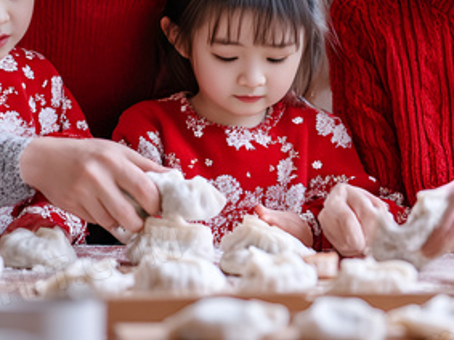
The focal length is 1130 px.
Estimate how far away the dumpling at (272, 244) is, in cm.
114.6
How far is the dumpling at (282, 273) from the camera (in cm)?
96.3
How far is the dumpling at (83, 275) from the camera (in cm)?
98.5
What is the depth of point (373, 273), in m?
0.95
